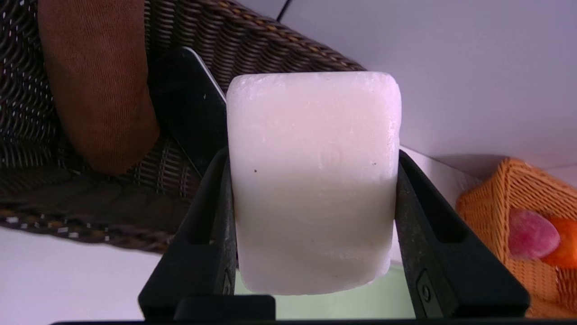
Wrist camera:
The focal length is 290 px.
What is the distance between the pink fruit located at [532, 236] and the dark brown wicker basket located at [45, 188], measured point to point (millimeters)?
528 millimeters
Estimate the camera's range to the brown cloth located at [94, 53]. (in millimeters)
184 millimeters
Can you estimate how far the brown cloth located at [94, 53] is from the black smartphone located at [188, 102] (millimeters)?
96 millimeters
